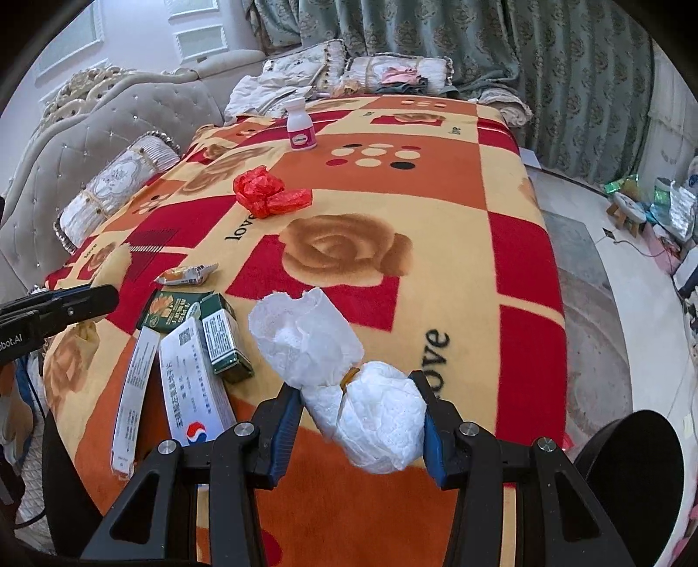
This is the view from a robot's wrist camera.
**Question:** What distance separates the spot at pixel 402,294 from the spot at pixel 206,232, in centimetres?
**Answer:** 27.3 centimetres or so.

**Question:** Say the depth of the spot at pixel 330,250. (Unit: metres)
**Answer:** Around 0.252 metres.

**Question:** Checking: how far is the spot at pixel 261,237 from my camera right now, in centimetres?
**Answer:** I'd estimate 28.2 centimetres.

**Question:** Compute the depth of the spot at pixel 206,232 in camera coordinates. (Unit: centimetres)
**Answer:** Close to 31.4 centimetres.

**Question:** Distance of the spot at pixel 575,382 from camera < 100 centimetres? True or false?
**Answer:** True.

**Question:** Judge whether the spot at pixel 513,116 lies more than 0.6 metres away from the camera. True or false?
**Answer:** True.

